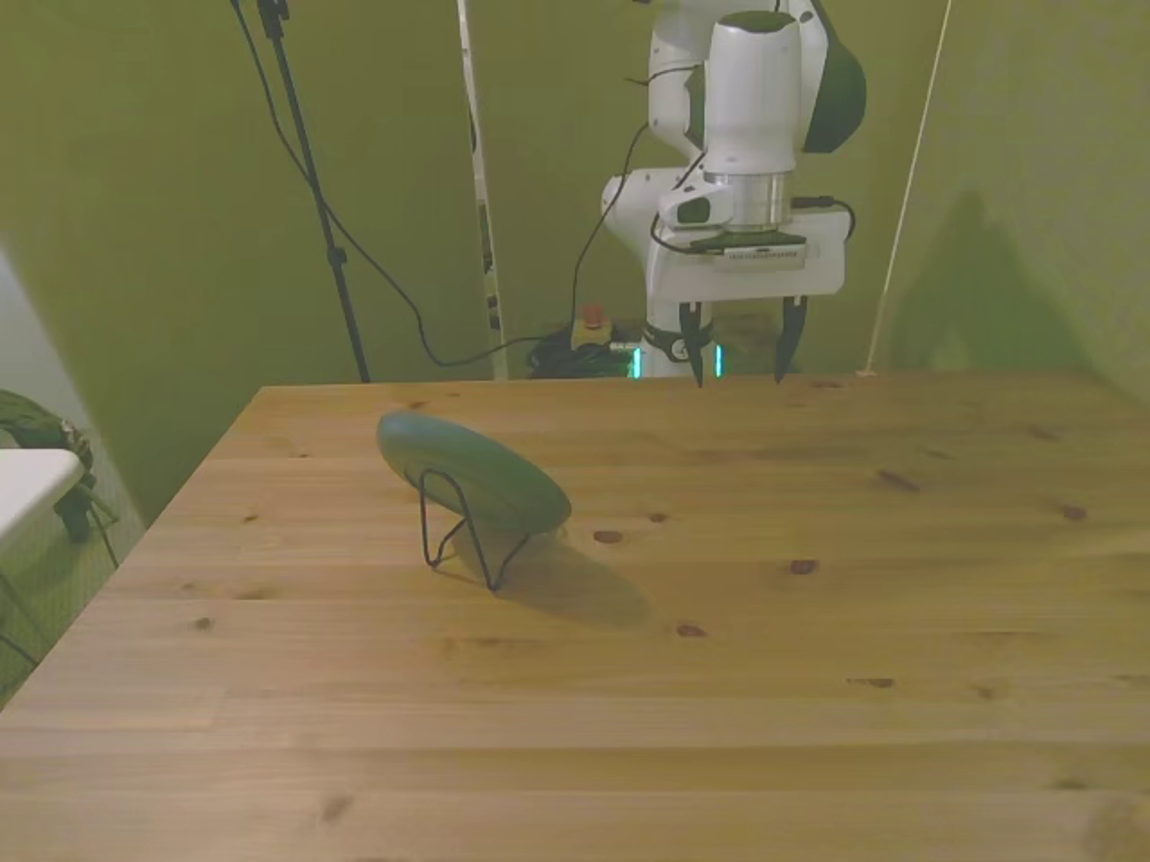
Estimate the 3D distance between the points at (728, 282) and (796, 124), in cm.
15.3
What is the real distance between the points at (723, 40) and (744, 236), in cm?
16.8
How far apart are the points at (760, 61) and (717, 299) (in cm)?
21.4
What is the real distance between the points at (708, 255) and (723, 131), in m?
0.12
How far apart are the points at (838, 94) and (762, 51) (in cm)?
12.8
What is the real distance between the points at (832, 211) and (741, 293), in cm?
11.6
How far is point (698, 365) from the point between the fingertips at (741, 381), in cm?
5.7
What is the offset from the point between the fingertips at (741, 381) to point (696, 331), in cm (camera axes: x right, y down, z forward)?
-5.6, -5.0, -3.8
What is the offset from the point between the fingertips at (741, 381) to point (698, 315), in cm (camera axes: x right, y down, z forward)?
-5.6, -6.6, -4.6
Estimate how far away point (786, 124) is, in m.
0.61
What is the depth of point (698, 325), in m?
0.73
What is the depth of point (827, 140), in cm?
70.1
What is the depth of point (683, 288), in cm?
70.2
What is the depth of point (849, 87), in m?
0.67
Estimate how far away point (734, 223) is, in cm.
65.2
